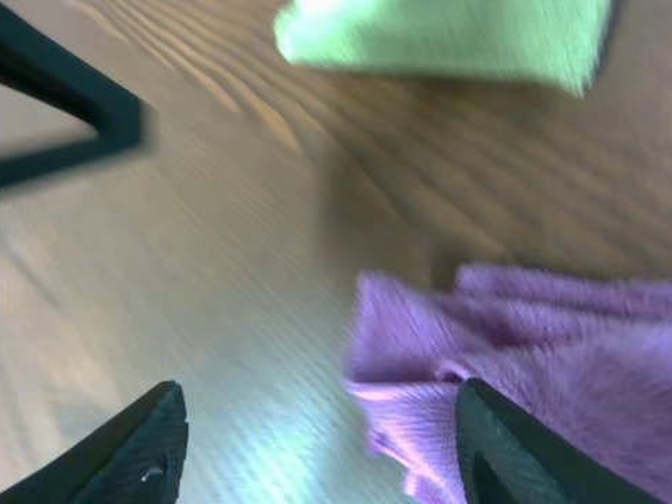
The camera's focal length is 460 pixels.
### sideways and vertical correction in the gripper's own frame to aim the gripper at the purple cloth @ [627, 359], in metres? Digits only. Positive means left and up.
(-0.109, -0.028)

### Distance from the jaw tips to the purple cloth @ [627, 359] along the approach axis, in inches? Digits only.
2.2

